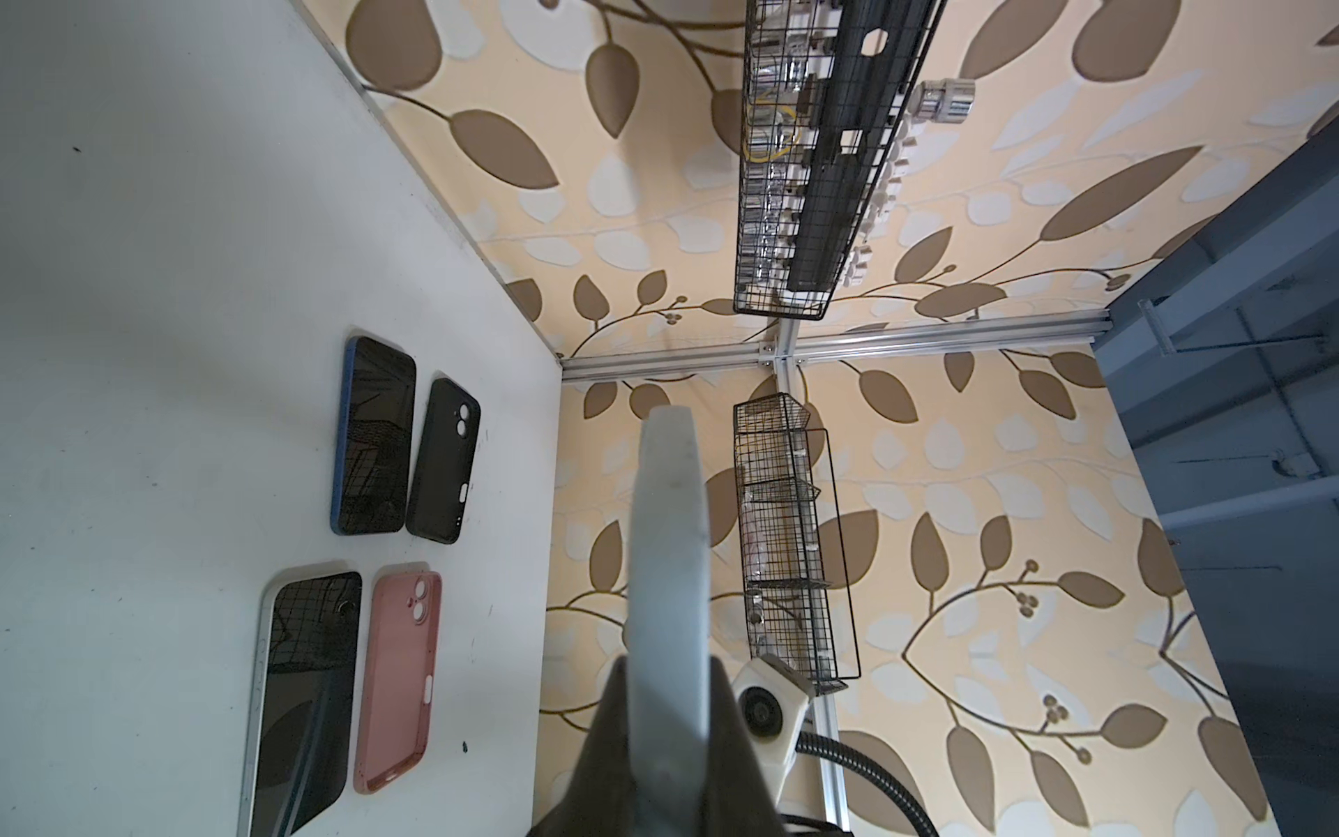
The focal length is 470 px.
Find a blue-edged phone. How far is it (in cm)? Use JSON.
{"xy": [374, 434], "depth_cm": 38.2}
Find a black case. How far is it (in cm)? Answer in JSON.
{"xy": [443, 461], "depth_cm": 47.5}
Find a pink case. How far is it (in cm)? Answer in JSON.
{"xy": [399, 670], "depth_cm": 39.7}
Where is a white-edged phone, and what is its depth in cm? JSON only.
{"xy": [307, 689], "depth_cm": 31.1}
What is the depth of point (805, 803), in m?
0.637
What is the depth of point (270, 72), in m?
0.322
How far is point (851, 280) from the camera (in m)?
0.431
